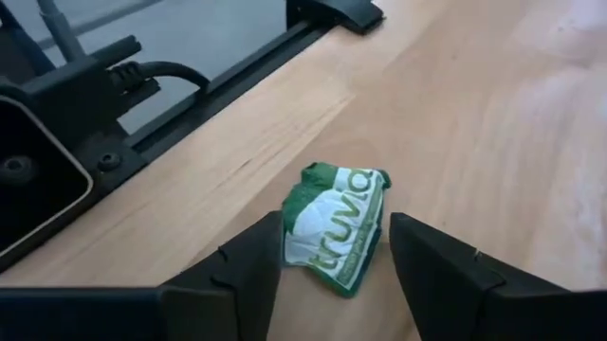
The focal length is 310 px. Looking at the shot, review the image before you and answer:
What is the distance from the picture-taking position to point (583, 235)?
10.7cm

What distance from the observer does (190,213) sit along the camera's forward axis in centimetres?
9.9

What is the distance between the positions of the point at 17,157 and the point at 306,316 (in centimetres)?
10.1

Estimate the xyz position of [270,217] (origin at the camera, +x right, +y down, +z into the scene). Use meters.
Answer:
(-0.012, 0.014, 0.098)

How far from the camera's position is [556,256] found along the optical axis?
0.102 meters

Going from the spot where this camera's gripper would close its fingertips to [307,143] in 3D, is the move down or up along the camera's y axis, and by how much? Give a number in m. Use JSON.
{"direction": "up", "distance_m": 0.030}

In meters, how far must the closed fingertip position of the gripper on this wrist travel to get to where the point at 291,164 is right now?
0.028

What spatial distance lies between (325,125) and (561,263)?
95 millimetres

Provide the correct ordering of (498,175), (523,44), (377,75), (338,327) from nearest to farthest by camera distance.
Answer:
(338,327), (498,175), (377,75), (523,44)

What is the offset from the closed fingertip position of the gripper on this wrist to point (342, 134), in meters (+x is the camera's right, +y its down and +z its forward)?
(0.004, -0.034, 0.015)

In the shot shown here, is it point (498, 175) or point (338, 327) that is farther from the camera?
point (498, 175)

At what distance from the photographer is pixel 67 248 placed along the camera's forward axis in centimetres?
9.0

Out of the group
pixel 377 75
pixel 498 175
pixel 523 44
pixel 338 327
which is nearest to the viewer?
pixel 338 327

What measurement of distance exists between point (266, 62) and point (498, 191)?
0.114 metres

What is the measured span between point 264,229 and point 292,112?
0.195 feet

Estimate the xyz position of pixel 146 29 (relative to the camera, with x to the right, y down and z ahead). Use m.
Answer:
(-0.077, -0.068, 0.144)

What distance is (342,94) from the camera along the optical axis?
13.7 cm

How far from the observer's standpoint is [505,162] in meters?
0.123

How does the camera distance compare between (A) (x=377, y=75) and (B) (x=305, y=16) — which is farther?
(B) (x=305, y=16)

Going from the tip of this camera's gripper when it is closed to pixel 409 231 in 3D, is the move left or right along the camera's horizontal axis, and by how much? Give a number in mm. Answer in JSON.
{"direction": "right", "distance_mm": 19}

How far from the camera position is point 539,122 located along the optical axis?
13.8 centimetres

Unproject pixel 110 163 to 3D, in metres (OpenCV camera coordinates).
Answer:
(-0.068, -0.003, 0.104)

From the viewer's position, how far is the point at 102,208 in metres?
0.098

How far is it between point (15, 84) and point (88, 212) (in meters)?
0.042

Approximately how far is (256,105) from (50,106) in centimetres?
6.9

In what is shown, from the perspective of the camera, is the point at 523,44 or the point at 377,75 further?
the point at 523,44

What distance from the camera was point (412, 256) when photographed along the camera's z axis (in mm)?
87
